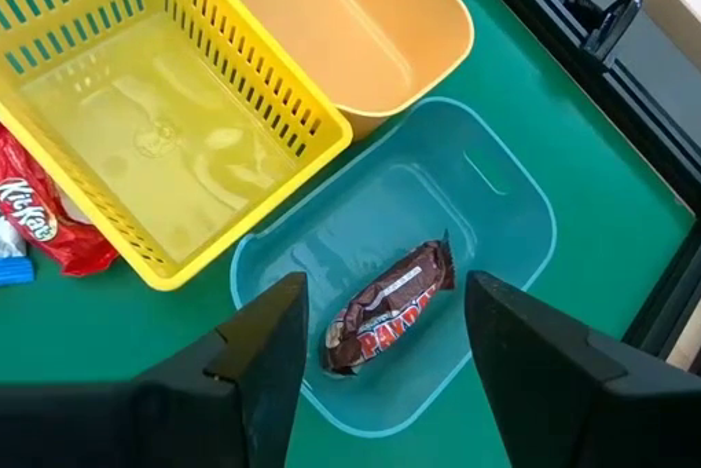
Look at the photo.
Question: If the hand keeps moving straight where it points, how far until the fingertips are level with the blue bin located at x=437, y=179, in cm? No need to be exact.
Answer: The blue bin located at x=437, y=179: 17 cm.

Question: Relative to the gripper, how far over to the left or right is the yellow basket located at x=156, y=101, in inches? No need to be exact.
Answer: Estimate: 5 in to the left.

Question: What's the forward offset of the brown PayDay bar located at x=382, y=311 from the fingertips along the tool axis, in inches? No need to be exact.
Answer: Looks like 4 in.

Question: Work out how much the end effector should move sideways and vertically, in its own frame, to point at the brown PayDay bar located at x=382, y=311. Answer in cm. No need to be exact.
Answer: The gripper should go 1 cm to the right and 6 cm down.

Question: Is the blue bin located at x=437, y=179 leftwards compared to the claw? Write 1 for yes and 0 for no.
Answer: 0

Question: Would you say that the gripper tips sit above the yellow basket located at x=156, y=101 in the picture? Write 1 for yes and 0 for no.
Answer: 0.

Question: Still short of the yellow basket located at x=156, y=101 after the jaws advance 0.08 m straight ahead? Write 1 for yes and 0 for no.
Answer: 1

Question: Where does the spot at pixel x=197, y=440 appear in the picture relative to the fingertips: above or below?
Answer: The spot at pixel x=197, y=440 appears below the fingertips in the picture.

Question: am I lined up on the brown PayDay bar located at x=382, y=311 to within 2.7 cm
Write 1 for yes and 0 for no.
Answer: 0

